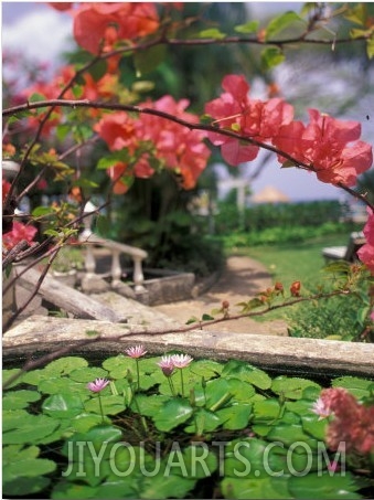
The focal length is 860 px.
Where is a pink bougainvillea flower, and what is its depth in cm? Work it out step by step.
Pixel: (245, 119)
Edges: (230, 163), (248, 85)
Apparent size = sqrt((248 - 230)^2 + (163 - 85)^2) = 80 px
Physical size ≈ 7.1 cm
Depth = focal length * physical size / apparent size = 860 * 7.1 / 80 = 76.3 cm
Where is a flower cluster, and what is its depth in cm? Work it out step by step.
Pixel: (153, 144)
Edges: (94, 129), (207, 148)
Apparent size = sqrt((207 - 94)^2 + (148 - 129)^2) = 115 px
Physical size ≈ 14.8 cm
Depth = focal length * physical size / apparent size = 860 * 14.8 / 115 = 110.7 cm
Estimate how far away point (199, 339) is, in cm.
93.6
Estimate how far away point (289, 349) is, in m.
0.922
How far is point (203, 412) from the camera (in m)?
0.802
